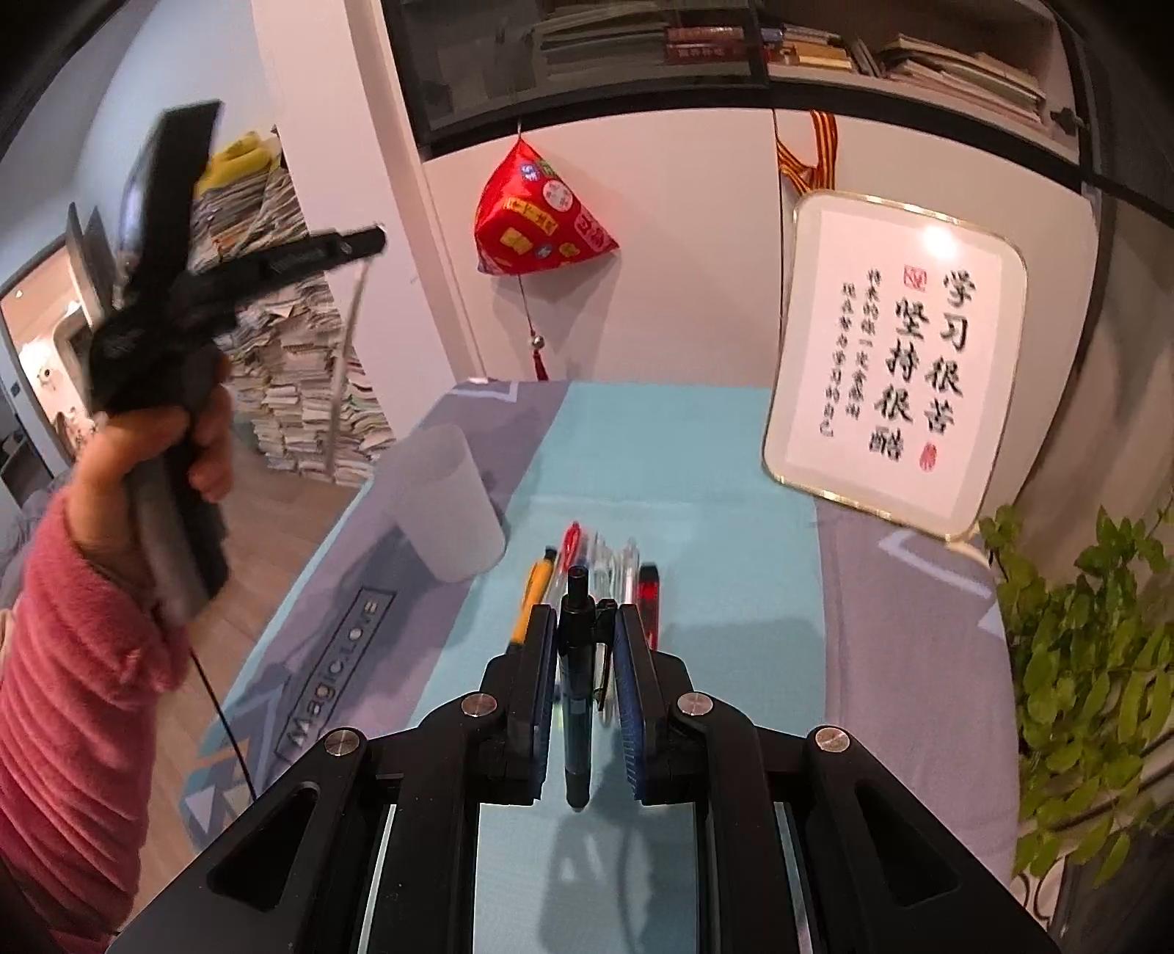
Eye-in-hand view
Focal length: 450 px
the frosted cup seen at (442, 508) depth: 0.289 m
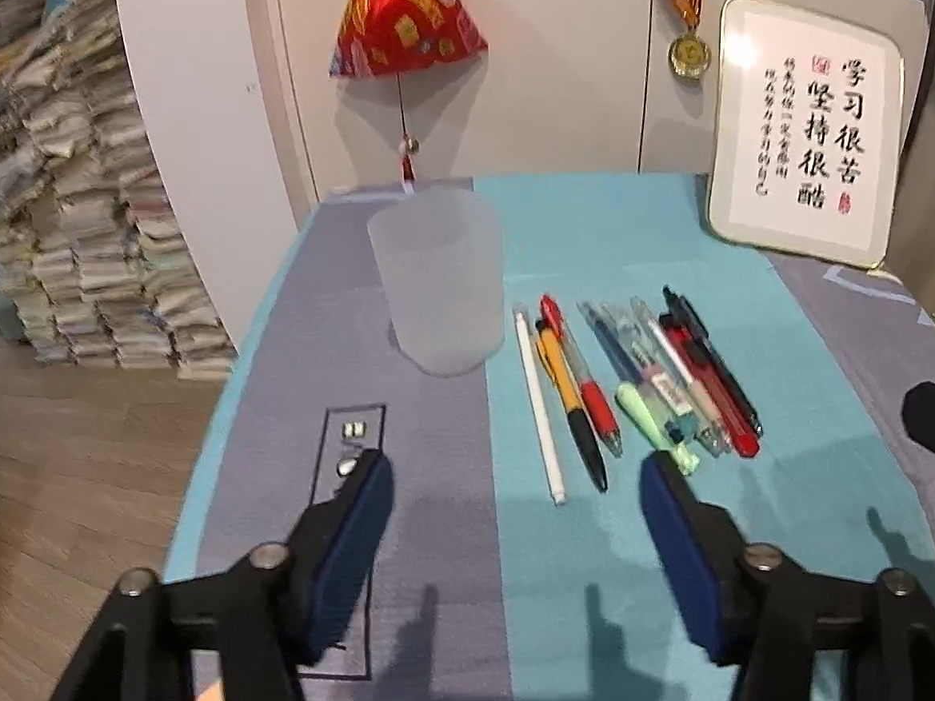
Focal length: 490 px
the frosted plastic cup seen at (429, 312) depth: 0.276 m
